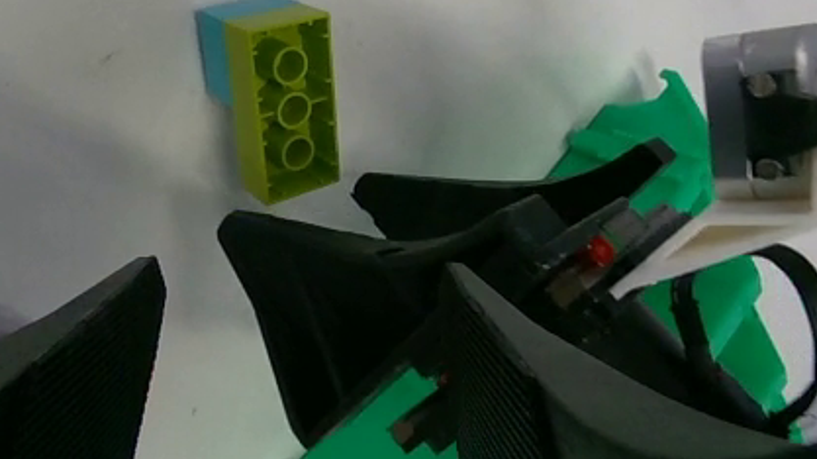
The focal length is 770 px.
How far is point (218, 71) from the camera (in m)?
0.274
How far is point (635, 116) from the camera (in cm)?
41.1
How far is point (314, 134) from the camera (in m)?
0.281
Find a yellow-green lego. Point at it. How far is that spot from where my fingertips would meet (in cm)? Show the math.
Where the fingertips would meet: at (297, 273), depth ≈ 14.9 cm
Yellow-green lego: at (281, 69), depth ≈ 26.5 cm
Ahead = object depth - fingertip depth = 26.5 - 14.9 = 11.6 cm
Right of the fingertips ≈ -1.0 cm
Down from the fingertips ≈ -5.6 cm
Straight-line distance = sqrt(ahead^2 + right^2 + down^2) = sqrt(11.6^2 + (-1.0)^2 + (-5.6)^2) = 12.9 cm
